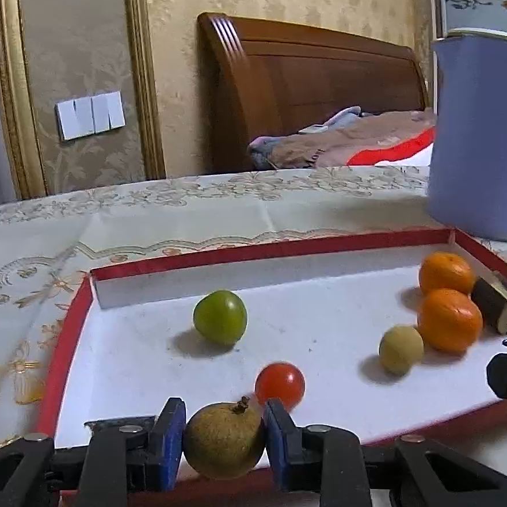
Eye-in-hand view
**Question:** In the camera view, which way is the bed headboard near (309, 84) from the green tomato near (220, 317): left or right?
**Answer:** right

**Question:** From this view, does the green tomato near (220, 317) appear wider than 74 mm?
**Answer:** no

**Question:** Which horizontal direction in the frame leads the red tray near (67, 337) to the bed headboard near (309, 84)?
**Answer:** right

